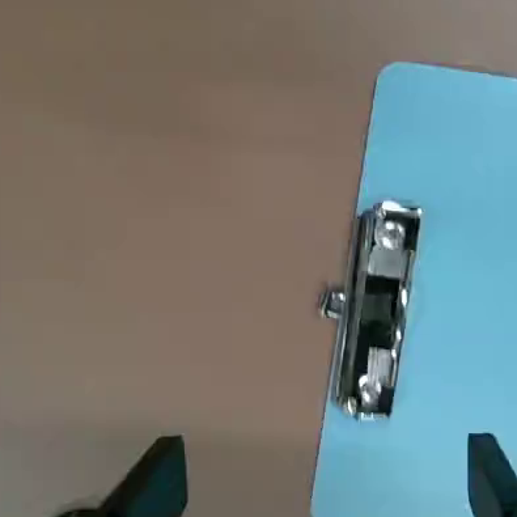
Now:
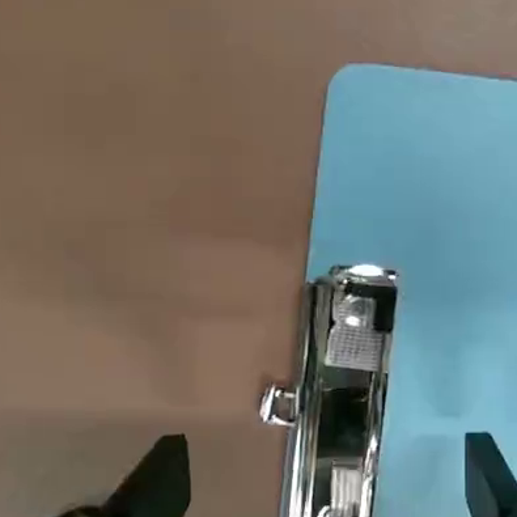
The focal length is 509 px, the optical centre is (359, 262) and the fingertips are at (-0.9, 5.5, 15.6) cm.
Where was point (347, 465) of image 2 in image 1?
[380, 346]
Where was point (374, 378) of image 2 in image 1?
[401, 284]
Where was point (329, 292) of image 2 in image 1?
[372, 221]
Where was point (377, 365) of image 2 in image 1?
[404, 274]
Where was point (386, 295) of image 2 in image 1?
[412, 224]
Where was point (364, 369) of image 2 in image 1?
[394, 277]
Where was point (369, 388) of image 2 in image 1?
[397, 291]
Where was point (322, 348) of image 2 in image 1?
[365, 262]
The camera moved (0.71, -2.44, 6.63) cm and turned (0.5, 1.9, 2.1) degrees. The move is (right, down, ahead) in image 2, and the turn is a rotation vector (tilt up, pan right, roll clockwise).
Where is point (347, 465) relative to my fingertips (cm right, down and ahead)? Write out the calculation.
Same point in image 1: (380, 346)
Lens distortion: small
Without the rotation = (380, 346) rotated by (-0.5, -1.9, -2.1) degrees = (366, 350)
Disparity in y = 350 − 465 = -115 px
Pixels from centre = 350 − 262 = 88 px
Depth = (focal length × move down − pixels from centre × move ahead) ÷ disparity = (509 × (-2.44) − 88 × 6.63) ÷ (-115) = (-1241.96 − 583.44) ÷ (-115) = -1825.4 ÷ (-115) = 15.9 cm
Right of the camera = (x − centre x) × depth ÷ focal length = (347 − 359) × 15.9 ÷ 509 = -0.4 cm
Down from the camera = (y − centre y) × depth ÷ focal length = (465 − 262) × 15.9 ÷ 509 = 6.3 cm
Offset = (right, down, depth) − fingertips = (-0.4, 6.3, 15.9) − (-0.9, 5.5, 15.6) = (0.5, 0.8, 0.3) cm
Would the fingertips close on that exact spot? yes
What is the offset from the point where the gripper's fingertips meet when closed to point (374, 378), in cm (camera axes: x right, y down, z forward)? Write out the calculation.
Same point in image 1: (401, 284)
Lens distortion: small
Without the rotation = (401, 284) rotated by (-0.5, -1.9, -2.1) degrees = (385, 287)
Disparity in y = 287 − 378 = -91 px
Pixels from centre = 287 − 262 = 25 px
Depth = (focal length × move down − pixels from centre × move ahead) ÷ disparity = (509 × (-2.44) − 25 × 6.63) ÷ (-91) = (-1241.96 − 165.75) ÷ (-91) = -1407.71 ÷ (-91) = 15.5 cm
Right of the camera = (x − centre x) × depth ÷ focal length = (374 − 359) × 15.5 ÷ 509 = 0.5 cm
Down from the camera = (y − centre y) × depth ÷ focal length = (378 − 262) × 15.5 ÷ 509 = 3.5 cm
Offset = (right, down, depth) − fingertips = (0.5, 3.5, 15.5) − (-0.9, 5.5, 15.6) = (1.4, -2.0, -0.1) cm
Would the fingertips close on that exact spot? no
